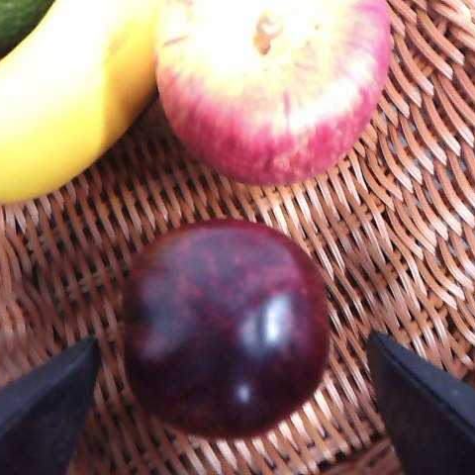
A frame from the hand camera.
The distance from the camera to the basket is 0.161 m.
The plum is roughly 0.051 m across.
